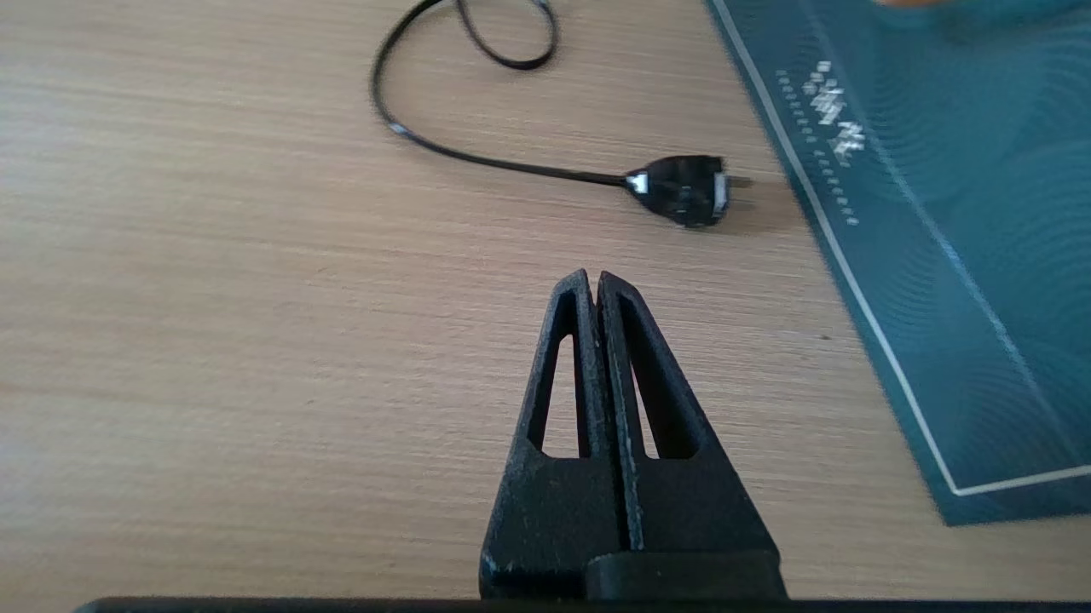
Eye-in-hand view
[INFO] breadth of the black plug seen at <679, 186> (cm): 3.8
